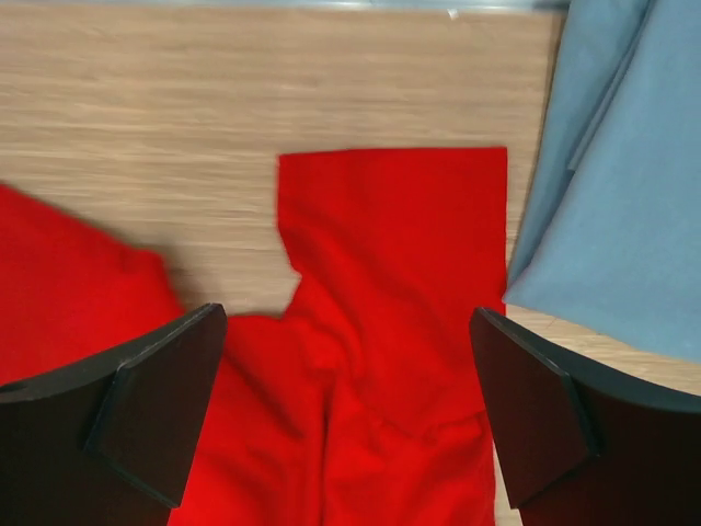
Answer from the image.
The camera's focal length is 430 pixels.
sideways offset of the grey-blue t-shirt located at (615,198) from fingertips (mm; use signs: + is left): -163
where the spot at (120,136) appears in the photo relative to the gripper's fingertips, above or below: above
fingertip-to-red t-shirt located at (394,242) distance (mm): 156
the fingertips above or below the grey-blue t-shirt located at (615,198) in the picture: below
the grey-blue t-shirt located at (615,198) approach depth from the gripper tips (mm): 115
